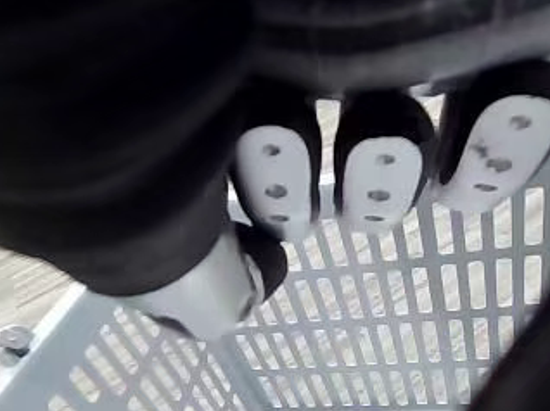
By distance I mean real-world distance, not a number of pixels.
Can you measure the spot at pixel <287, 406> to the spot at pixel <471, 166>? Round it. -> 34 centimeters
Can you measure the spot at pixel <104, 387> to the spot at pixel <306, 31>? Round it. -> 25 centimeters
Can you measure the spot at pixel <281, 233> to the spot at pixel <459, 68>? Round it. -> 5 centimeters
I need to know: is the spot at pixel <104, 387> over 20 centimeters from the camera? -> yes
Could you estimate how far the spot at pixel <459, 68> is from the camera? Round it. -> 7 centimeters
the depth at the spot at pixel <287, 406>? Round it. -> 39 centimeters
